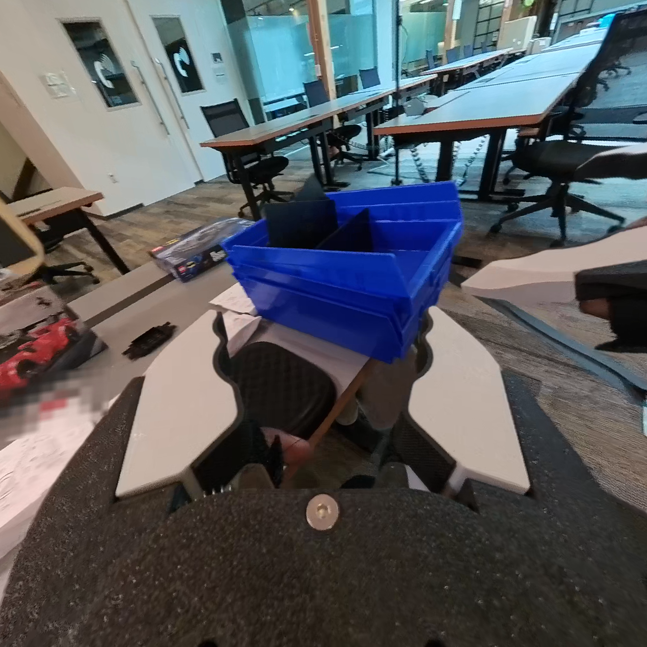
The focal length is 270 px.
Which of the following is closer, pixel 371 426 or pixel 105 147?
pixel 371 426

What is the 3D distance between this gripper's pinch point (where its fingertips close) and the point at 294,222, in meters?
0.30

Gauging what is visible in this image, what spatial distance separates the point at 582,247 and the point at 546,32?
25.979ft

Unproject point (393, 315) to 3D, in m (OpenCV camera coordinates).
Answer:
(0.078, -0.009, 0.302)

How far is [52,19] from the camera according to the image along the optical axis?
3.02 m

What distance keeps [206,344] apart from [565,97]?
2.65 meters

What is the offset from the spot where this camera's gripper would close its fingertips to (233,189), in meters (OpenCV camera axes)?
(-1.348, -1.997, 3.929)

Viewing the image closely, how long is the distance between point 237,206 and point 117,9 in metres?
2.82

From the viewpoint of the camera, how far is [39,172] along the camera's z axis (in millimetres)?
4052

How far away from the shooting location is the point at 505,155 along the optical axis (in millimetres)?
2744

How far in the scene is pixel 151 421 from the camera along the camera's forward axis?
0.07 m

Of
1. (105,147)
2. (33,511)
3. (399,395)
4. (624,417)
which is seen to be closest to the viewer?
(33,511)

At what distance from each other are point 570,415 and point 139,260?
3.32 metres

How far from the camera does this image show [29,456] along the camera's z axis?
13.21 inches

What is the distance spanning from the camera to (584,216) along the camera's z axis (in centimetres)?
187.8

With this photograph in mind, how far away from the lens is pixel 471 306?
143.2 centimetres

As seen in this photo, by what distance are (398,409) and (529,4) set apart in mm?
7691

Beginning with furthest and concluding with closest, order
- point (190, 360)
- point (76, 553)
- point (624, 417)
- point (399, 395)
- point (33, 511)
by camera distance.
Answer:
point (624, 417), point (399, 395), point (33, 511), point (190, 360), point (76, 553)

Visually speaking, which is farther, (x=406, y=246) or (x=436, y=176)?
(x=436, y=176)

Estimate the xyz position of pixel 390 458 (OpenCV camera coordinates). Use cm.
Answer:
(22.0, 44.2, 88.7)

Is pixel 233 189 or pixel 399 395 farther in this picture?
pixel 233 189

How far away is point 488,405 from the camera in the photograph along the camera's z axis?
0.244 ft

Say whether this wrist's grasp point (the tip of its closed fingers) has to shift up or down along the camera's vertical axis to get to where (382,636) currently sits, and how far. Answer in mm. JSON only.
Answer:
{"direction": "down", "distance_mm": 51}

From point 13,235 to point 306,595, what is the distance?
27.91 inches

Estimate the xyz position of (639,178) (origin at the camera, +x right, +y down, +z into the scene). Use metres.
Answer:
(0.192, -0.088, 0.164)

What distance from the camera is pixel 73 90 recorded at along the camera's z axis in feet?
10.83

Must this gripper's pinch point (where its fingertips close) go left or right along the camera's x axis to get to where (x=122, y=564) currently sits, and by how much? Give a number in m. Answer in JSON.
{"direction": "left", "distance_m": 0.033}
